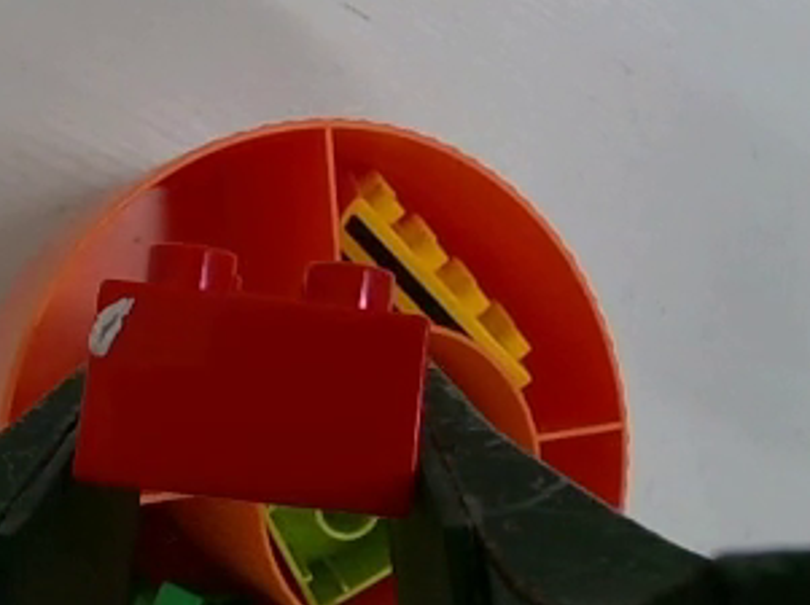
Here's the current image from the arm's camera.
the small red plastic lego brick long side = 3 cm
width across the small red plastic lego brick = 2 cm
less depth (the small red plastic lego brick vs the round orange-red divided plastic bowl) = the small red plastic lego brick
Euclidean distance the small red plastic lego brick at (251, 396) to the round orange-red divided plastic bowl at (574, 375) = 17 cm
